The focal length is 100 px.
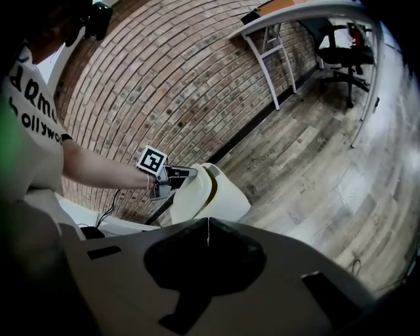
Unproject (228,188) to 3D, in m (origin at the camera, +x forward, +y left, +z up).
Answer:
(0.364, -0.073, -0.072)

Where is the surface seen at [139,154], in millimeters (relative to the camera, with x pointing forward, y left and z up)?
(664, 534, 120)

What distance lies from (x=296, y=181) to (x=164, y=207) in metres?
1.320

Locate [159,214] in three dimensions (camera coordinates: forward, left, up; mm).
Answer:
(1185, 663, -601)

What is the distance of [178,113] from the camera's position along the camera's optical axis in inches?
23.57

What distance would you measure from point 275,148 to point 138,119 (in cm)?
98.1

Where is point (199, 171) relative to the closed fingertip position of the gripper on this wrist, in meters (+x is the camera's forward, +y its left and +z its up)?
(0.265, 0.029, 0.047)

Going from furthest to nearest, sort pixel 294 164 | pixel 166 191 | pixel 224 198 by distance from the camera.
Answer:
pixel 294 164
pixel 224 198
pixel 166 191

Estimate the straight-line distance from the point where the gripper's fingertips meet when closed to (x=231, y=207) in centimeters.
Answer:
34.6

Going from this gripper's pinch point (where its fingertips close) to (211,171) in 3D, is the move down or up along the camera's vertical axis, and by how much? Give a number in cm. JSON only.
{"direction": "up", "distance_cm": 4.4}

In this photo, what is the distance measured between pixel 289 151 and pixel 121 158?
1245 millimetres

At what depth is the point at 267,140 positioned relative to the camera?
72.8 cm

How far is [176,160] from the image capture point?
2.694ft

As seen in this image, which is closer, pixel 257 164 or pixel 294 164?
pixel 294 164

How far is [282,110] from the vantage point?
730 millimetres

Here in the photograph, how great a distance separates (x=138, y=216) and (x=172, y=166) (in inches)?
52.73

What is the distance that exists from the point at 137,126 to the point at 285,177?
1.019 meters

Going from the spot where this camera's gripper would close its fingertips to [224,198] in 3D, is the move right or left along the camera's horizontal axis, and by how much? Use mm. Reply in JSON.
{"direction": "right", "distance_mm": 61}

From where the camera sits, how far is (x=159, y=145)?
69.0 centimetres

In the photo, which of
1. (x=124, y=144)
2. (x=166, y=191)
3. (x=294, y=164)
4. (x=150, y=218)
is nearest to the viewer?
(x=166, y=191)

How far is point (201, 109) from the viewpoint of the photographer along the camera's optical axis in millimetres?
633

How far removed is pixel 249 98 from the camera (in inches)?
26.80

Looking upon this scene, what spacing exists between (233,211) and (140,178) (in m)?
0.410

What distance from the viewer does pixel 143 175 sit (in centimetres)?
24.9

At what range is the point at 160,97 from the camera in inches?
19.59

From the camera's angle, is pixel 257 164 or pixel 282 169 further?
pixel 257 164

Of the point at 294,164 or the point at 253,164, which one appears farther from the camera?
the point at 253,164
